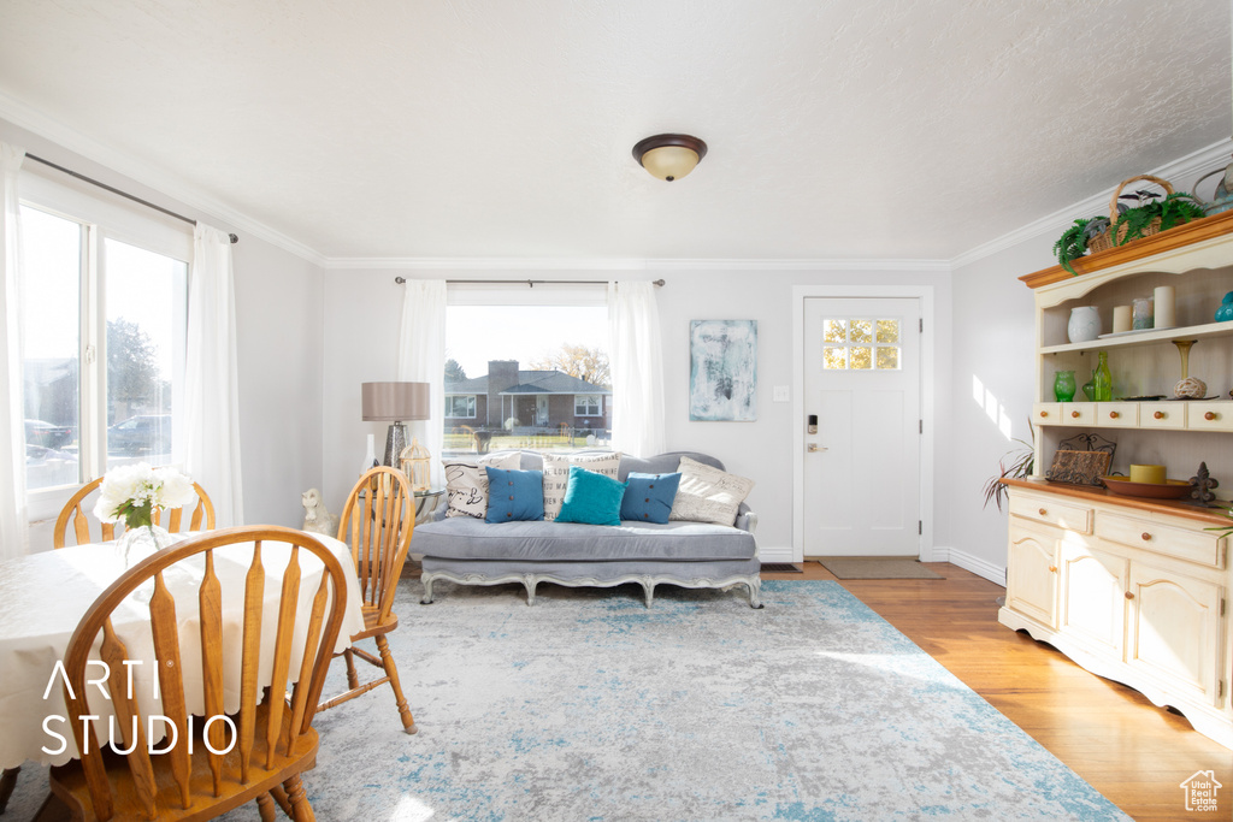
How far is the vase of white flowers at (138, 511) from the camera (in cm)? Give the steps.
Edges: (102, 525), (191, 480)
True size ~ 29.3 cm
Apparent size = sqrt((191 - 102)**2 + (525 - 480)**2) = 100 px
Focal length ~ 560 px
Depth = focal length * true size / apparent size = 560 * 29.3 / 100 = 164.1 cm
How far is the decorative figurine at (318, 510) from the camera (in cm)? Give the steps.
Edges: (315, 488), (315, 533)
True size ~ 32.8 cm
Apparent size = 533 - 488 = 45 px
Depth = focal length * true size / apparent size = 560 * 32.8 / 45 = 408.2 cm
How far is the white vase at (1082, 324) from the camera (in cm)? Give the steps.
Edges: (1084, 306), (1084, 342)
True size ~ 18.7 cm
Apparent size = 342 - 306 = 36 px
Depth = focal length * true size / apparent size = 560 * 18.7 / 36 = 290.9 cm
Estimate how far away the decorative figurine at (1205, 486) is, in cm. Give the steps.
Edges: (1203, 462), (1203, 505)
True size ~ 18.7 cm
Apparent size = 505 - 462 = 43 px
Depth = focal length * true size / apparent size = 560 * 18.7 / 43 = 243.5 cm
